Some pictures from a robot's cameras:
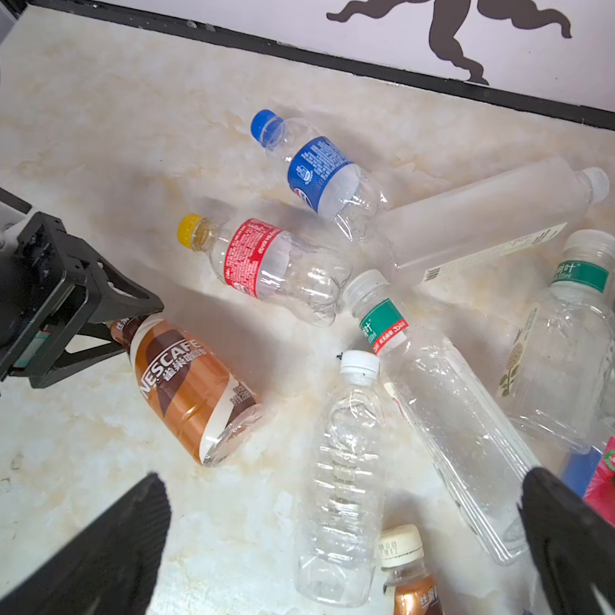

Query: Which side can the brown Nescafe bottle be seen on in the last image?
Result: left
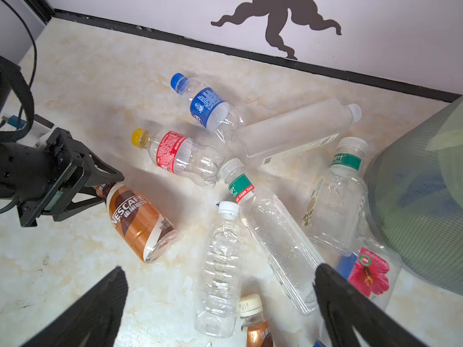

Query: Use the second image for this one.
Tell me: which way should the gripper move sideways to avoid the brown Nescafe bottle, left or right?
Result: right
